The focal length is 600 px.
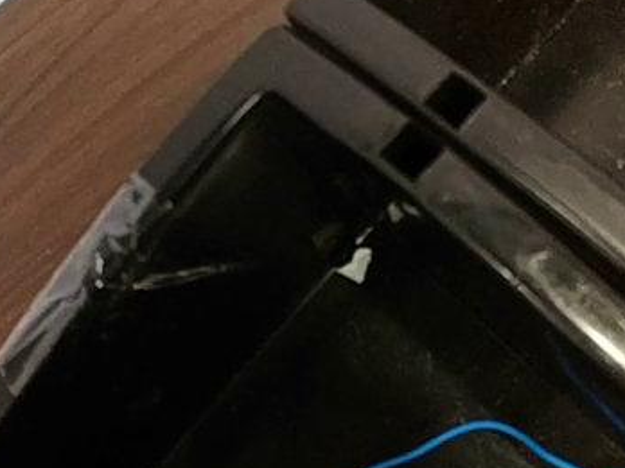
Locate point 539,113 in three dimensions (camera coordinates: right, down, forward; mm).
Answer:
(63, -34, 158)

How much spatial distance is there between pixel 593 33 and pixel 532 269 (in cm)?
12.0

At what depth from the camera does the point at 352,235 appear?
156 mm

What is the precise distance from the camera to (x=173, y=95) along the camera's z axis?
0.654 feet

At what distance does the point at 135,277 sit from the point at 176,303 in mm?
17

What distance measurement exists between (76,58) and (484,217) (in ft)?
0.645

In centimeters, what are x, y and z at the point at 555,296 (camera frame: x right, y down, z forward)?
(3.1, 0.8, 7.3)

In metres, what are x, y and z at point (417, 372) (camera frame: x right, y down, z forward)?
(0.027, 0.035, 0.149)

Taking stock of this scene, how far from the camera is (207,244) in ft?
0.356

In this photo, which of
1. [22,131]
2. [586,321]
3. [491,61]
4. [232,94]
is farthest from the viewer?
[22,131]

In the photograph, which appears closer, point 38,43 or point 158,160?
point 158,160

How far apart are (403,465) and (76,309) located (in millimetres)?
92

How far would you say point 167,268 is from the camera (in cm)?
10.5

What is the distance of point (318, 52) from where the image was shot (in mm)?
93

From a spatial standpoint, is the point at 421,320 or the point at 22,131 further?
the point at 22,131

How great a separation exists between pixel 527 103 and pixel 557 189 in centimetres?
9.4

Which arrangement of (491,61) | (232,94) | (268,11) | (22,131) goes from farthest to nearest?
(22,131), (268,11), (491,61), (232,94)

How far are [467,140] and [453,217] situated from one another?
0.037 feet

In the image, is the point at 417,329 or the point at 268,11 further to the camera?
the point at 268,11

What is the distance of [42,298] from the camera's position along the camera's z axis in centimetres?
9.7

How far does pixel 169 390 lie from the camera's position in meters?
0.138

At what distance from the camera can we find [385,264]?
0.519 feet

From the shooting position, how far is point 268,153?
0.337ft
